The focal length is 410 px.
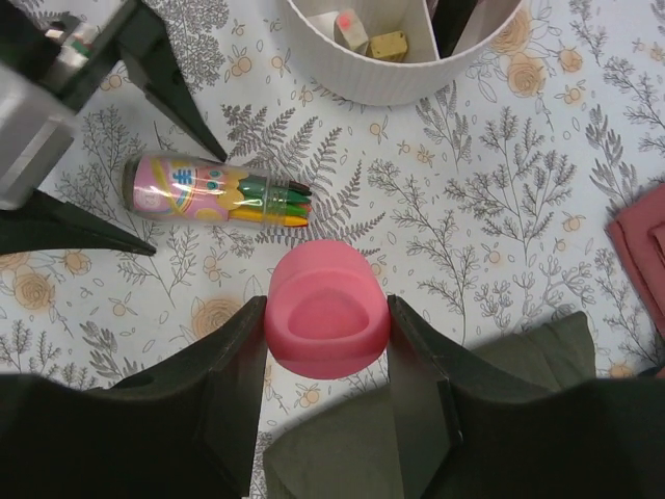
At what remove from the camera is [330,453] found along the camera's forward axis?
298mm

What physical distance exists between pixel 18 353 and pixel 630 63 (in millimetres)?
520

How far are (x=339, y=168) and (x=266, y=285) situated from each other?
10.4cm

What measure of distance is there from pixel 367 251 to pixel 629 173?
217 millimetres

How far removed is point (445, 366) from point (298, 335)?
0.055 meters

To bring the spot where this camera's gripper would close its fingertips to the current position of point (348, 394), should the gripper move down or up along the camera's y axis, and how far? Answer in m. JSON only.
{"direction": "down", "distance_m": 0.090}

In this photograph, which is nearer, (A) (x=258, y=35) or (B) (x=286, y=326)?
(B) (x=286, y=326)

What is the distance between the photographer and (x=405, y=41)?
247 millimetres

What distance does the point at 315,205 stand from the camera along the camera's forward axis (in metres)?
0.309

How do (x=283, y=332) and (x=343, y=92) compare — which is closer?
(x=283, y=332)

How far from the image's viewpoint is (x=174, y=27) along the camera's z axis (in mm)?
299

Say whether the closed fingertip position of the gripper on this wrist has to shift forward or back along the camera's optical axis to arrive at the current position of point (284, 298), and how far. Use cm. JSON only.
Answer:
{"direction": "back", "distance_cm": 2.3}

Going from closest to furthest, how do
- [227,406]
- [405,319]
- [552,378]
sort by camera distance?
[227,406] < [405,319] < [552,378]

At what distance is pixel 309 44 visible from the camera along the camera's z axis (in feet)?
0.764

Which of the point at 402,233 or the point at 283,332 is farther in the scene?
the point at 402,233

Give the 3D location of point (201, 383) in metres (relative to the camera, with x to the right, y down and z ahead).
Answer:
(-0.024, 0.023, 0.073)

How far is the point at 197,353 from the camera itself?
9.1 cm

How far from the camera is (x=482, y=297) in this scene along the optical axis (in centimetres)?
31.8

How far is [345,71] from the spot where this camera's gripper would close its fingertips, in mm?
153

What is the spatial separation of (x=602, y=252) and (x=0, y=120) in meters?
0.373

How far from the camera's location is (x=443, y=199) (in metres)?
0.313

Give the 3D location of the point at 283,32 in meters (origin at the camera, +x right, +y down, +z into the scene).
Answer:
(-0.037, -0.165, 0.303)

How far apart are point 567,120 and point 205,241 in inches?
11.62

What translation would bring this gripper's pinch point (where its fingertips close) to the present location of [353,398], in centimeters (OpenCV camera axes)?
(1.7, 9.0, 15.7)

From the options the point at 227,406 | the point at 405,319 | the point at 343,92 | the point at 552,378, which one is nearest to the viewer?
the point at 227,406

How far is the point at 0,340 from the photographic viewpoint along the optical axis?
0.302 metres

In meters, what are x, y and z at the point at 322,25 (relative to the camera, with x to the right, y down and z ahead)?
(-0.007, -0.165, 0.293)
